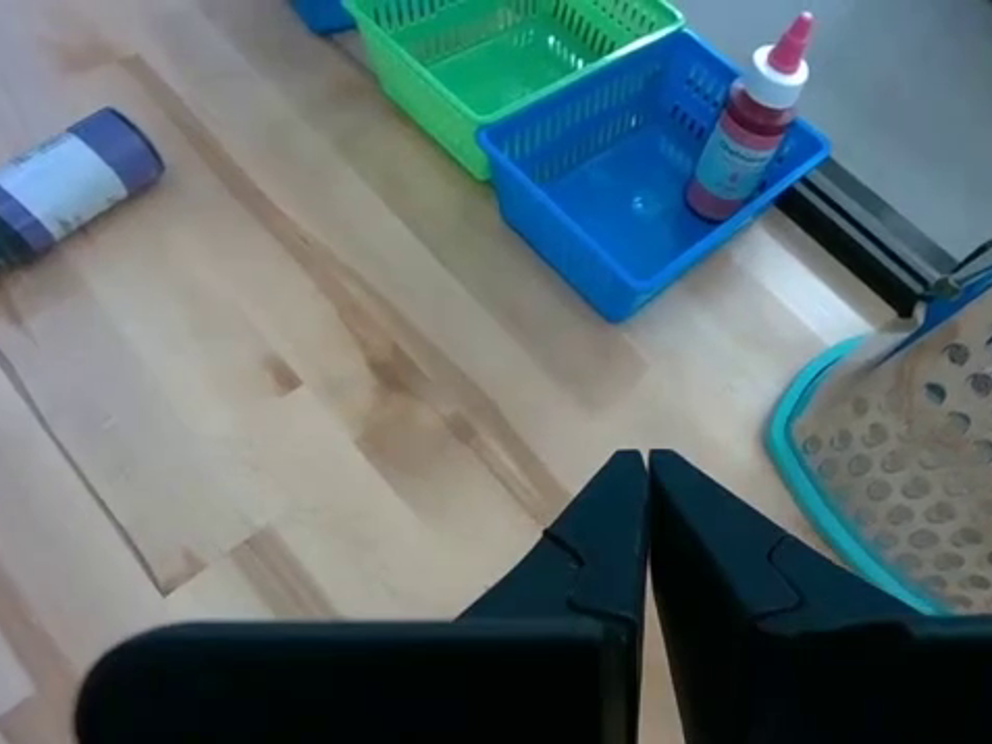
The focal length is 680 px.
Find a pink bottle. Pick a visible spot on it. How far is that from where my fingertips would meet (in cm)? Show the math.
Where the fingertips would meet: at (662, 488), depth ≈ 10.9 cm
Pink bottle: at (753, 121), depth ≈ 32.1 cm
Forward = object depth − fingertip depth = 32.1 − 10.9 = 21.2 cm
Right of the fingertips ≈ 6.4 cm
Down from the fingertips ≈ -13.8 cm
Total distance = √(forward² + right² + down²) = √(21.2² + 6.4² + (-13.8)²) = 26.1 cm
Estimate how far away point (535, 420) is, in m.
0.310
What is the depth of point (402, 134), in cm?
37.5
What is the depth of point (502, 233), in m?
0.356
